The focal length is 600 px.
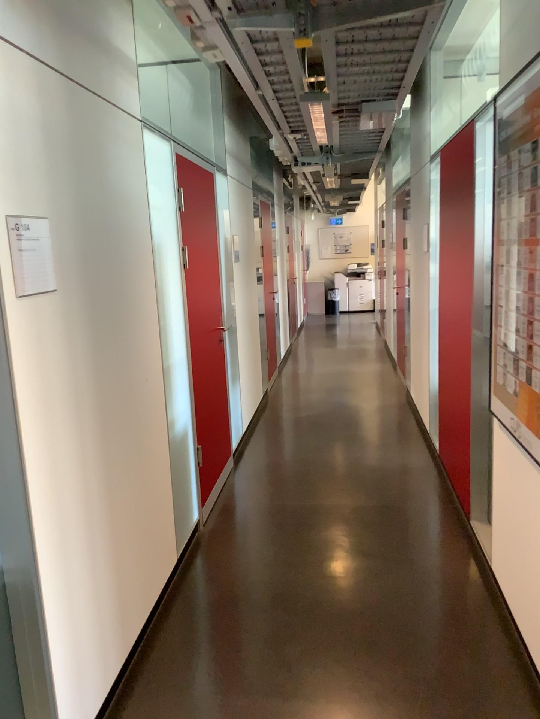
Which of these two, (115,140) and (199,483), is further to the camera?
(199,483)

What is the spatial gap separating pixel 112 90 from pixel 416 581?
2.51m

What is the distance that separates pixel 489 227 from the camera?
233 cm

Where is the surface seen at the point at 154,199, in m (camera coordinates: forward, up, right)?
(2.78, 0.71, -0.53)

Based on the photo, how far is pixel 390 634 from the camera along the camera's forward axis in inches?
96.3

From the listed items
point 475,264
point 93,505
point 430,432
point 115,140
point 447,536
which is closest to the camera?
point 93,505

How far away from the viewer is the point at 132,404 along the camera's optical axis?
243 cm

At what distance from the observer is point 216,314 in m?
3.96

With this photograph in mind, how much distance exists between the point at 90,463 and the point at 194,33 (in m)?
1.55

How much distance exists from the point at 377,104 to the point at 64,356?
218cm

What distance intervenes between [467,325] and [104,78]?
2175 mm

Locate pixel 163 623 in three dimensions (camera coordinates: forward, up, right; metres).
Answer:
(2.59, -1.18, -0.46)

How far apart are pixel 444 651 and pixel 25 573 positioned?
1.62 metres

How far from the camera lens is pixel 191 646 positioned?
7.97 ft

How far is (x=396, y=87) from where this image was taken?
2814 millimetres

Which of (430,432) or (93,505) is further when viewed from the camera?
(430,432)

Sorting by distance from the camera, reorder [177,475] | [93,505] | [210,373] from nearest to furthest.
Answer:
[93,505] < [177,475] < [210,373]

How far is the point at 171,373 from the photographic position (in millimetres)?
2951

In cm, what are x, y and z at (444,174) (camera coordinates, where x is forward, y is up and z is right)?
(347, 103, 102)

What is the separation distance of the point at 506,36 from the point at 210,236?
86.7 inches

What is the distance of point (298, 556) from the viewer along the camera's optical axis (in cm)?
309

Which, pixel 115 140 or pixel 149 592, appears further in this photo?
pixel 149 592

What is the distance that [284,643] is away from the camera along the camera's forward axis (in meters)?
2.41
